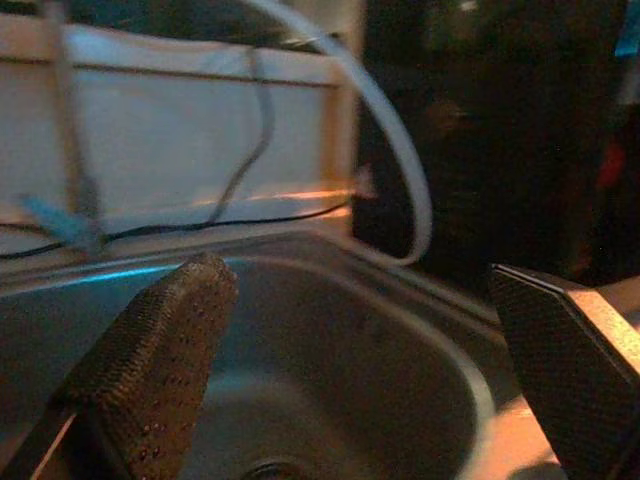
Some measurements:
Pixel x=243, y=129 — depth? Tell me briefly. -> 53.1cm.
What's the depth of pixel x=251, y=459 in this frame? Answer in a sentence. -> I'd estimate 42.4cm.
Pixel x=431, y=166 is how far from the camera? Answer in a sentence. -> Its depth is about 40.7cm.
So how far away from us is pixel x=326, y=179 in this picture? Tell me briefly. -> Looks like 63.3cm.
Along the viewing direction, how far away is pixel x=196, y=408? Tell me briefly. -> 8.0cm, roughly.
What distance is pixel x=27, y=194 from the camera at? Tell me briefly. -> Around 41.5cm.
Find the depth of pixel x=410, y=209. Answer in a sentence. -> Pixel x=410, y=209 sits about 44.0cm away.
